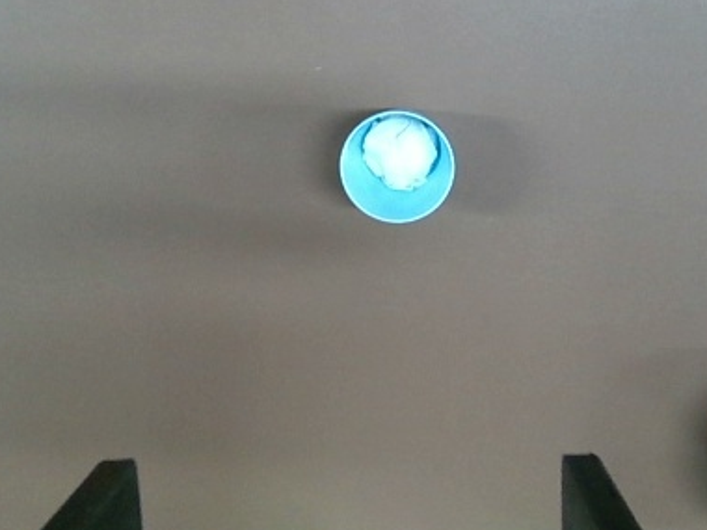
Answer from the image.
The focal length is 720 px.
[INFO] the spot at (637, 28) camera distance: 19.6 inches
[INFO] measured depth of the spot at (190, 367): 25.3 inches
[INFO] 3D distance between the spot at (84, 255) and the spot at (637, 28): 18.7 inches
[INFO] the spot at (151, 419) depth estimate: 26.2 inches
[INFO] the spot at (164, 337) minus the spot at (53, 23) depth: 3.4 inches
[INFO] camera depth of the spot at (84, 255): 24.3 inches
[INFO] estimated depth of the spot at (75, 482): 27.6 inches
